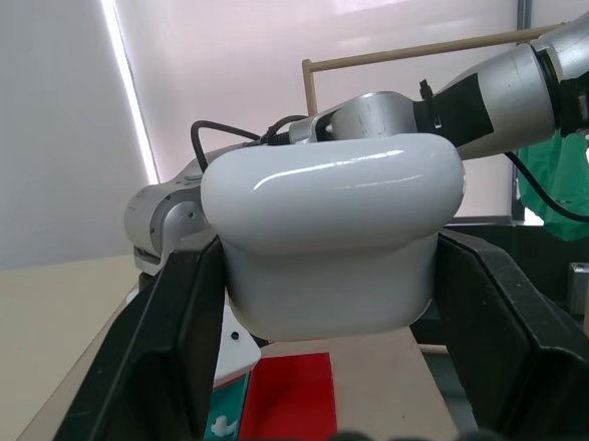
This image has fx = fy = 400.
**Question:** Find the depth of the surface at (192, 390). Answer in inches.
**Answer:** Approximately 2.6 inches.

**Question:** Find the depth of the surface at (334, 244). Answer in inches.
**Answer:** Approximately 3.2 inches.

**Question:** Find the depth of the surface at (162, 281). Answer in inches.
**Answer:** Approximately 2.9 inches.

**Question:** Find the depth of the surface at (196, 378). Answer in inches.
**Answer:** Approximately 2.7 inches.

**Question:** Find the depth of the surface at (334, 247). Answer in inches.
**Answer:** Approximately 3.3 inches.

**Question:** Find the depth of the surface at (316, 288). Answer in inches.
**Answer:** Approximately 3.6 inches.

